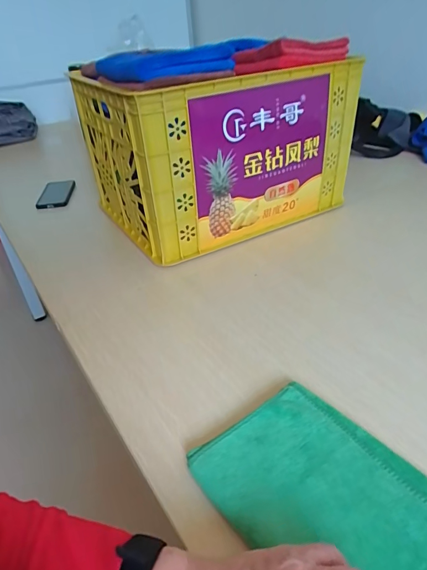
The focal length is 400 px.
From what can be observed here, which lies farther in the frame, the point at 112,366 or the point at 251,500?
the point at 112,366

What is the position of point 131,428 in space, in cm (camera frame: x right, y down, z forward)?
(-9.0, 15.6, 43.1)

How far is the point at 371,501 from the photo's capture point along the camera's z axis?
1.112 ft

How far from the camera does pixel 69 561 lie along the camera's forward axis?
0.864ft

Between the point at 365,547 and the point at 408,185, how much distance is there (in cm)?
94.5

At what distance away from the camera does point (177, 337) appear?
0.546 m

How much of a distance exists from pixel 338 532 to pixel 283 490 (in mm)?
54

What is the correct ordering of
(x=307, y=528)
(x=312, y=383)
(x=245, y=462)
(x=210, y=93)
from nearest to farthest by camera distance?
1. (x=307, y=528)
2. (x=245, y=462)
3. (x=312, y=383)
4. (x=210, y=93)

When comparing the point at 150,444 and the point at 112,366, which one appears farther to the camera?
the point at 112,366

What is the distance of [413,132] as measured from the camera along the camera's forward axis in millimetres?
1270

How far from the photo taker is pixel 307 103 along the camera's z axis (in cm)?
73.6

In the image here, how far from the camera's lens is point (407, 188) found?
3.352 ft

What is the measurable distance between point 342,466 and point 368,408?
8.7 cm

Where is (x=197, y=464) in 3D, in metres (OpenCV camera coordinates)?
(-0.015, 0.170, 0.374)

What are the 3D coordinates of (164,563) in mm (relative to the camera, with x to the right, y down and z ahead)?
(-34, 192, 272)

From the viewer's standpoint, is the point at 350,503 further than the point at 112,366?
No

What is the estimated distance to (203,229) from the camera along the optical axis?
724mm

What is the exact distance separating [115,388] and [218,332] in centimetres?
14.9

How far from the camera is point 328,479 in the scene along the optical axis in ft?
1.172

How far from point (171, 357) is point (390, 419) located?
26.8cm

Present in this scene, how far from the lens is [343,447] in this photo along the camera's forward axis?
38.2 cm

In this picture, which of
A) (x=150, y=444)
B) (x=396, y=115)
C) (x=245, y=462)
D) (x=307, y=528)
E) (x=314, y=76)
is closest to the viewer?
(x=307, y=528)

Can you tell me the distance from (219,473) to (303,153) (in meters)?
0.620
